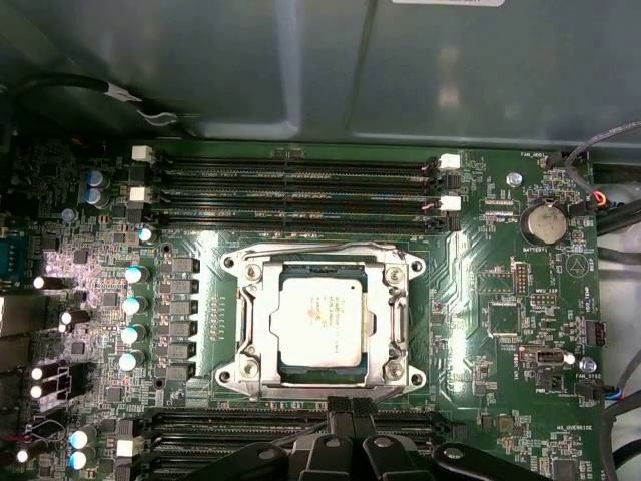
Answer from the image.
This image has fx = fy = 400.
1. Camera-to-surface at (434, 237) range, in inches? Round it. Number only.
8
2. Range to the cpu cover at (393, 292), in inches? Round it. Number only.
8
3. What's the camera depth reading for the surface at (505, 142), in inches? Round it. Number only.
8
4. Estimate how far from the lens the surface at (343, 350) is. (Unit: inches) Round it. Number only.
7
